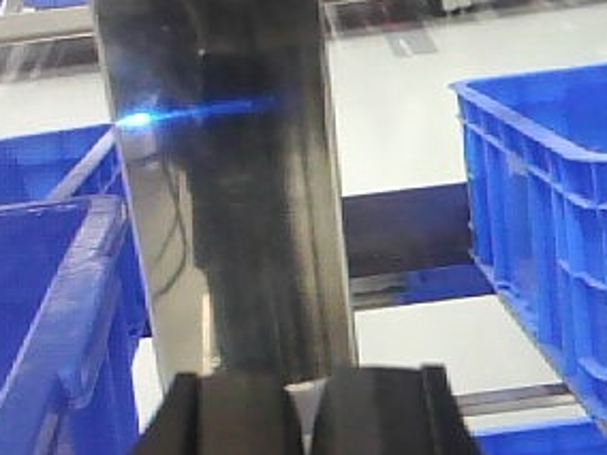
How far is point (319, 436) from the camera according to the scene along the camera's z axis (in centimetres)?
10.6

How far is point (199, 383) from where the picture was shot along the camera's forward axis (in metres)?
0.116

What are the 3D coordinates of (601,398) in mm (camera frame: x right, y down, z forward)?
(167, 95, 597)

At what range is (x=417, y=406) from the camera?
0.108m

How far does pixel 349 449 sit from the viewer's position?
0.334ft

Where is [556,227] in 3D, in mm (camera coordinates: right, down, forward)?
(151, 0, 628)

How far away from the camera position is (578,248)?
60.0 cm

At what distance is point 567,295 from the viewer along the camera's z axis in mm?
637

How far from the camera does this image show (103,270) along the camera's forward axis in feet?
1.334

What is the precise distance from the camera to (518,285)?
0.779 m

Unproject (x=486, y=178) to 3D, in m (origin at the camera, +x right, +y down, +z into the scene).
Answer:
(0.143, -0.039, 0.820)

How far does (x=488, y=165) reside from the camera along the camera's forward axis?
0.803 m
